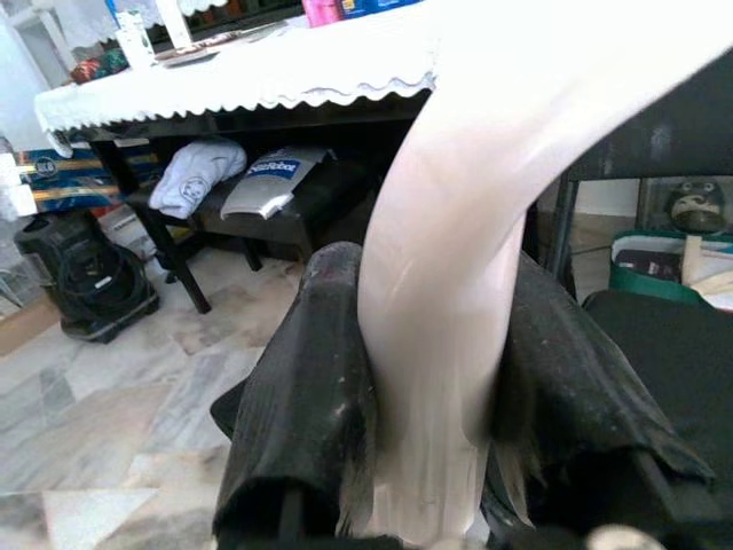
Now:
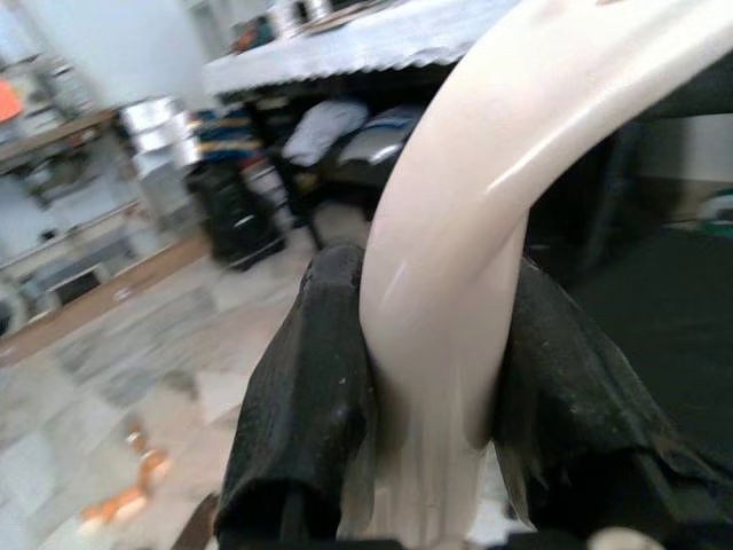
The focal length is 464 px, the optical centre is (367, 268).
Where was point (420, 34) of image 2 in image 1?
[311, 70]
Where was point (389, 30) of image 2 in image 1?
[271, 63]
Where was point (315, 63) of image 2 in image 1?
[182, 97]
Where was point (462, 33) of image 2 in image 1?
[358, 70]
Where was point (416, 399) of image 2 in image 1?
moved
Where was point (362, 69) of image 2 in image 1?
[244, 105]
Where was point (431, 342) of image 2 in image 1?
moved
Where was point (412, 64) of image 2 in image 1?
[305, 102]
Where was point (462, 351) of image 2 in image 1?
moved
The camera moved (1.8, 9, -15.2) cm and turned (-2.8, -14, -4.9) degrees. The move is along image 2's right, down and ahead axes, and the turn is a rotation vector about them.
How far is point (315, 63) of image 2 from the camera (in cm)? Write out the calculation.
In image 1: (182, 97)
Lens distortion: small
Without the rotation = (182, 97) rotated by (2.8, 14, 4.9) degrees = (317, 72)
Parallax in y = 72 − 63 = 9 px, too small to triangulate
Estimated depth ≈ 121.3 cm
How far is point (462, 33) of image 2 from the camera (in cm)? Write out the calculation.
In image 1: (358, 70)
Lens distortion: small
Without the rotation = (358, 70) rotated by (2.8, 14, 4.9) degrees = (493, 41)
Parallax in x = 493 − 462 = 31 px
Pixels from centre = 493 − 367 = 126 px
Depth = (focal length × move right − pixels from centre × move ahead) ÷ parallax = (464 × 1.8 − 126 × (-15.2)) ÷ 31 = (835.2 − (-1915.2)) ÷ 31 = 2750.4 ÷ 31 = 88.7 cm
